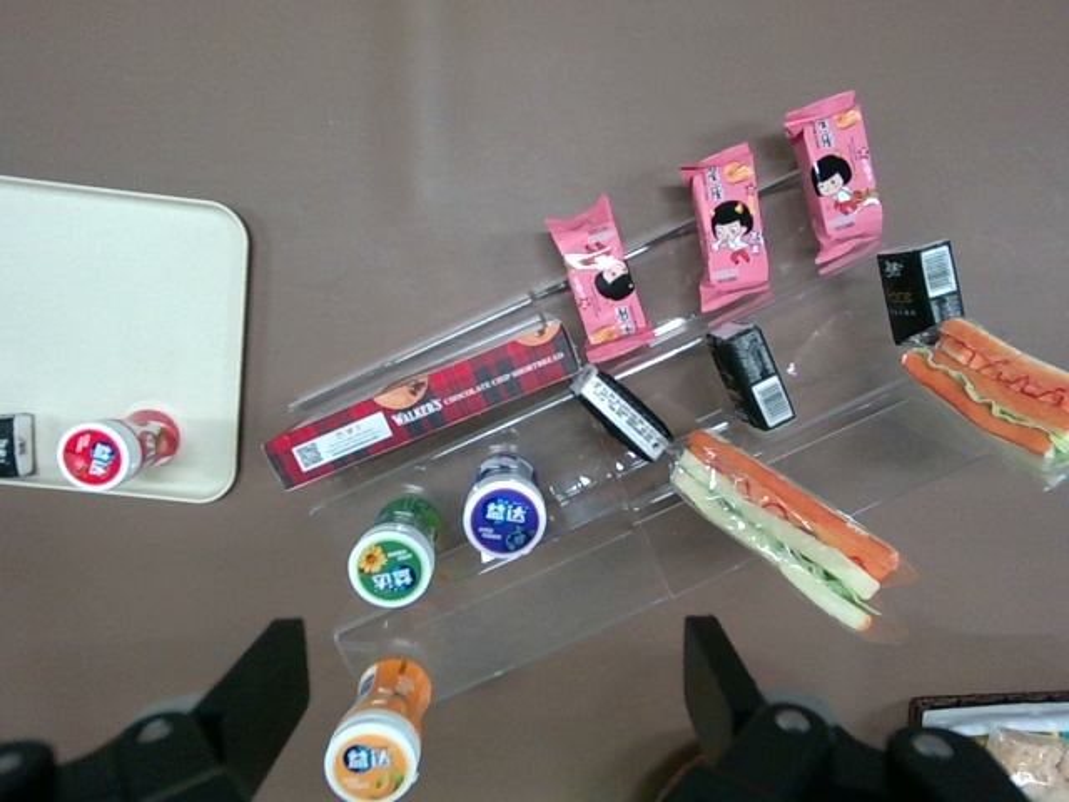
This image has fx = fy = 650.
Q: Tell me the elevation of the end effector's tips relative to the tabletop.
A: 43.1 centimeters
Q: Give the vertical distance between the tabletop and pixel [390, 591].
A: 16.7 centimeters
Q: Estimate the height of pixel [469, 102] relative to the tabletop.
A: 0.0 centimeters
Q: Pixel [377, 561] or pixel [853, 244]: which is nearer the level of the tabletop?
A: pixel [853, 244]
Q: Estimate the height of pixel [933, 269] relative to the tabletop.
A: 14.3 centimeters
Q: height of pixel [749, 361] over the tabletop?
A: 14.3 centimeters
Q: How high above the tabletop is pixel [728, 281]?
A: 6.4 centimeters
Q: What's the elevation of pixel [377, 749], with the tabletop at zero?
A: 23.2 centimeters
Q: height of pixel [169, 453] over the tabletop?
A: 1.7 centimeters
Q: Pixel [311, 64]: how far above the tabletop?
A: 0.0 centimeters
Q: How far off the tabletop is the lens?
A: 57.7 centimeters
